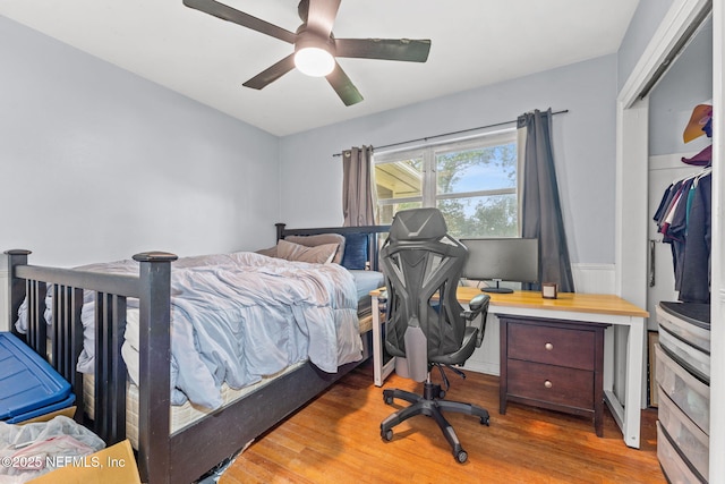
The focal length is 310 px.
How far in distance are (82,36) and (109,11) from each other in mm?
460

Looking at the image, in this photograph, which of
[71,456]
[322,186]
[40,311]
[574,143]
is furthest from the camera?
[322,186]

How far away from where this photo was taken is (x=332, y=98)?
10.0ft

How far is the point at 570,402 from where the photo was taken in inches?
71.1

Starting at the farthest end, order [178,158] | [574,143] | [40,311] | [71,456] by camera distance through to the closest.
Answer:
[178,158] > [574,143] > [40,311] > [71,456]

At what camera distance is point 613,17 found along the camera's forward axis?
6.51 feet

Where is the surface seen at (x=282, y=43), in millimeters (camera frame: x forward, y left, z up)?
(2273, 585, 1452)

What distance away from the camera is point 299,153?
3969mm

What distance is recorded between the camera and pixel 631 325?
167cm

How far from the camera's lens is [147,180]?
2.77m

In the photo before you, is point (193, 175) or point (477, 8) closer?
point (477, 8)

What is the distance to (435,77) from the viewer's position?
2.70m

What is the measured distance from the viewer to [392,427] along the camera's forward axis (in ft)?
5.70

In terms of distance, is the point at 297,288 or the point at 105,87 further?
the point at 105,87

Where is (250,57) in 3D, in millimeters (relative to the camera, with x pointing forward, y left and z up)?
(2426, 872, 1443)

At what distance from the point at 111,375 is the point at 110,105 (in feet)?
7.72

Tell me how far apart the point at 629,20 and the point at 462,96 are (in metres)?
1.21

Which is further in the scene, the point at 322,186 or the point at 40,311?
the point at 322,186

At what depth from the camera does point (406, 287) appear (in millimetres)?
1653

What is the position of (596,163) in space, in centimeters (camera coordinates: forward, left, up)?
(237, -178, 60)

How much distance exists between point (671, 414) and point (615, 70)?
2.34 meters

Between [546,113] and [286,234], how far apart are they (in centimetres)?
303

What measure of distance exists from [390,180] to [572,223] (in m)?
1.77
